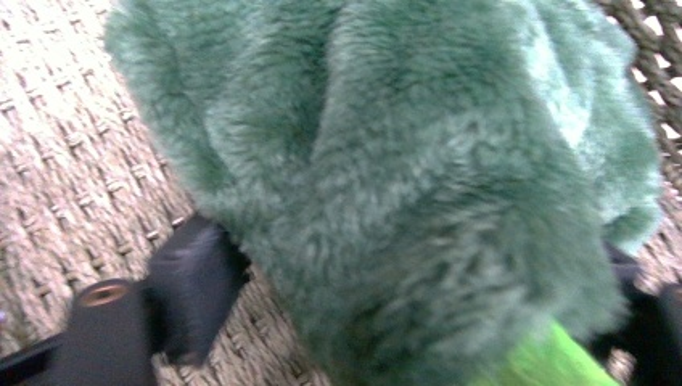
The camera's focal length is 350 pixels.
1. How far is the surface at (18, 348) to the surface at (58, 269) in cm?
2.9 cm.
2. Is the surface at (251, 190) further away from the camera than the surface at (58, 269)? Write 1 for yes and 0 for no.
0
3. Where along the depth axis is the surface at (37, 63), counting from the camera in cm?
14.3 cm.
